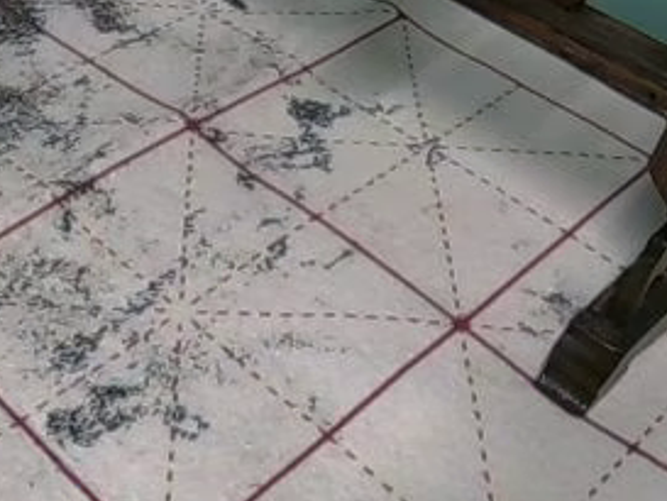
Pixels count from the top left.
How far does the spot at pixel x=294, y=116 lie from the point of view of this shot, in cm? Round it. The depth is 30 centimetres.
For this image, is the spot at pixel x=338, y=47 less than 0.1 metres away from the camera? No
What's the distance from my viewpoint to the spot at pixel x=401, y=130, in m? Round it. Estimated at 0.30 metres.
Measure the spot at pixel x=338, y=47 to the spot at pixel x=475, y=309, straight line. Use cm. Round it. Close to 12 centimetres.
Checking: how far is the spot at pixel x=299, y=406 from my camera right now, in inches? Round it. The spot at pixel x=299, y=406 sits about 9 inches away.
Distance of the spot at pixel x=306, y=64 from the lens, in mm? Depth: 320 millimetres.
